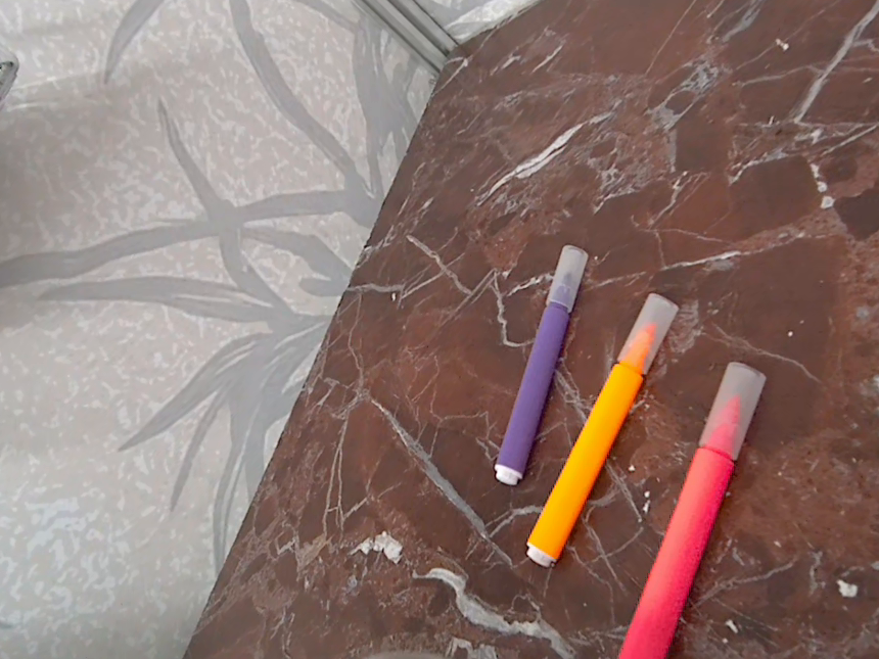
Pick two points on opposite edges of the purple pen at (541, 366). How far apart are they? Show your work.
Real span ≈ 13.7 cm
Edge pixels: (505, 484), (578, 248)
Span in pixels = √((578 − 505)² + (484 − 248)²) = 247 px
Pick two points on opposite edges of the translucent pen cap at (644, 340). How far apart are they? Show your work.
Real span ≈ 3.5 cm
Edge pixels: (632, 365), (666, 298)
Span in pixels = √((666 − 632)² + (365 − 298)²) = 75 px
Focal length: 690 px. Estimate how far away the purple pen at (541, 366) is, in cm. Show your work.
Distance from the camera = focal length × real span / span in pixels = 690 × 13.7 / 247 = 38.3 cm
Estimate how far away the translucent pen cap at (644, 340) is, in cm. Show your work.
Distance from the camera = focal length × real span / span in pixels = 690 × 3.5 / 75 = 32.2 cm
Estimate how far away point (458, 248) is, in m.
0.539
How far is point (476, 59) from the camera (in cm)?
68.0
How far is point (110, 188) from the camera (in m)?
0.622
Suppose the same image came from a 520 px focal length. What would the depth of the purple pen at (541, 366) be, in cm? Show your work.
Distance from the camera = focal length × real span / span in pixels = 520 × 13.7 / 247 = 28.8 cm
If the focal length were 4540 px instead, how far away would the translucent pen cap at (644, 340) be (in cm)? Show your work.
Distance from the camera = focal length × real span / span in pixels = 4540 × 3.5 / 75 = 211.9 cm
